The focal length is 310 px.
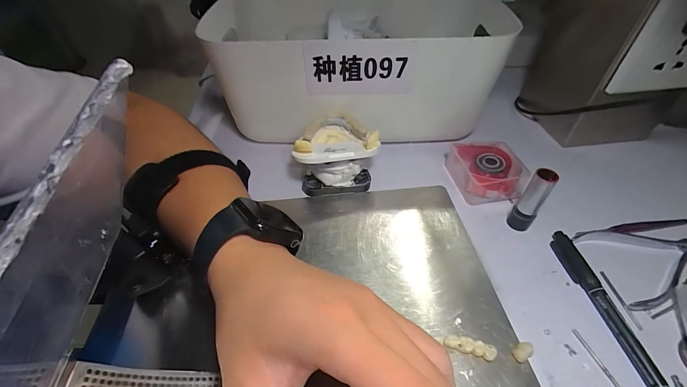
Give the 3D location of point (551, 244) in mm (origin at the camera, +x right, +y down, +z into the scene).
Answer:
(175, 43, 262)

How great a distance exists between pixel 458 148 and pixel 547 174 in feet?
0.308

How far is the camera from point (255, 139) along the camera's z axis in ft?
1.194

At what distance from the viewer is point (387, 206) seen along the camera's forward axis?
0.976 feet

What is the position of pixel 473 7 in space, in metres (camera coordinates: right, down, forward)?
(0.160, -0.229, 0.382)

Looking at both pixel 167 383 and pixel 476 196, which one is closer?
pixel 167 383

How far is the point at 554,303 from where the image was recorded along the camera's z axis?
226mm

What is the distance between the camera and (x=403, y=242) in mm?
276

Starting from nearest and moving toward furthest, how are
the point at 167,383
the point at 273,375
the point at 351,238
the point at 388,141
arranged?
1. the point at 273,375
2. the point at 167,383
3. the point at 351,238
4. the point at 388,141

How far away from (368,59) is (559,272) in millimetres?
235

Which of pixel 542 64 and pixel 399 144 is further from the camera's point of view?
pixel 542 64

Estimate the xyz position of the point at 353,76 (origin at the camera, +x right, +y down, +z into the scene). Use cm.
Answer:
(0.9, -10.9, 28.8)

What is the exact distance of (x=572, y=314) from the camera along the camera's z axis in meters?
0.220

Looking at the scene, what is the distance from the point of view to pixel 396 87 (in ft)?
0.975

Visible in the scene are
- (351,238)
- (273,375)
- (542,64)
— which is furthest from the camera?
(542,64)

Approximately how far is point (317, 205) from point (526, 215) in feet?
0.599

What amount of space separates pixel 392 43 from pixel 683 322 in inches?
11.34

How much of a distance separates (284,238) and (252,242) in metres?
0.021

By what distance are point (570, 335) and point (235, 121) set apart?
35.7cm

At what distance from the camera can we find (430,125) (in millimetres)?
341

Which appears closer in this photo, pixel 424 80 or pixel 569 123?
pixel 424 80

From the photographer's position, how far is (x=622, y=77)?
0.282 meters

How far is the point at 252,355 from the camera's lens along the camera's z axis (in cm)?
13.7
